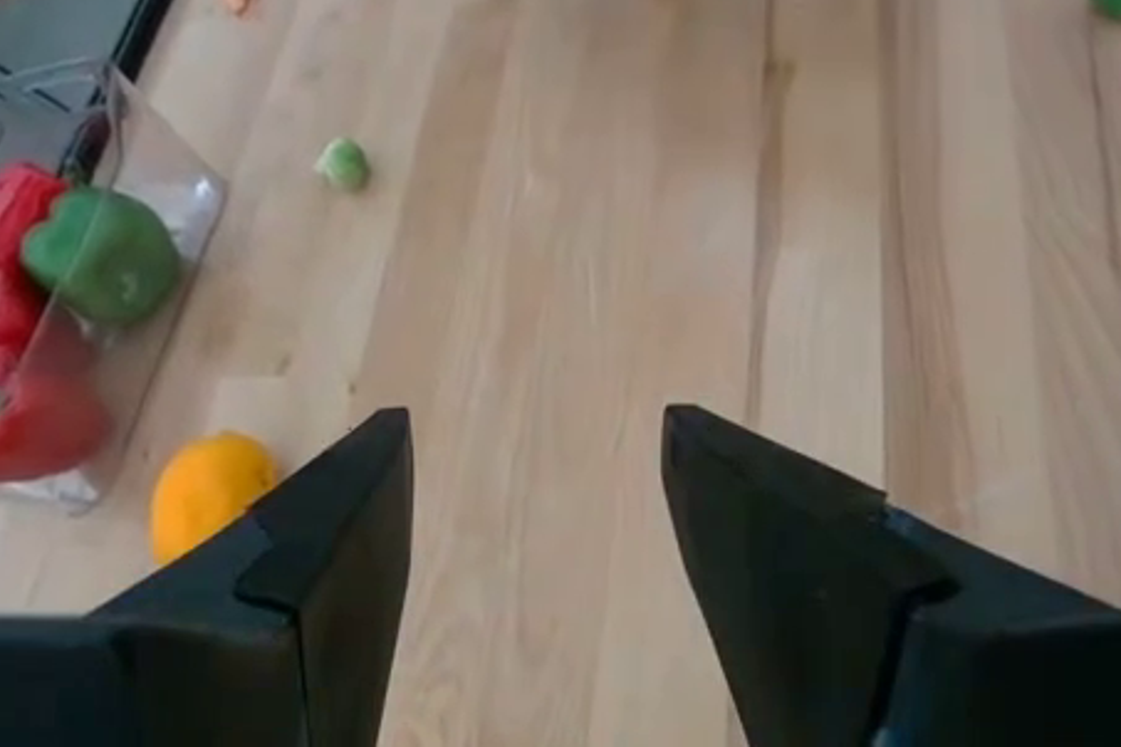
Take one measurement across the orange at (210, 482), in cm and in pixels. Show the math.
Actual size: about 5.8 cm
Endpoints: (152, 524), (261, 446)
Size in the image = sqrt((261 - 152)^2 + (524 - 446)^2) = 134 px
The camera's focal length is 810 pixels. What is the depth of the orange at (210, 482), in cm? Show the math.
Depth = focal length * actual size / size in the image = 810 * 5.8 / 134 = 35.1 cm
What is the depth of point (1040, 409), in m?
0.263
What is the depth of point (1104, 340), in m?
0.263
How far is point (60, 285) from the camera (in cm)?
44.0
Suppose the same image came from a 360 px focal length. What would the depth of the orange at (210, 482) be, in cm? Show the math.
Depth = focal length * actual size / size in the image = 360 * 5.8 / 134 = 15.6 cm
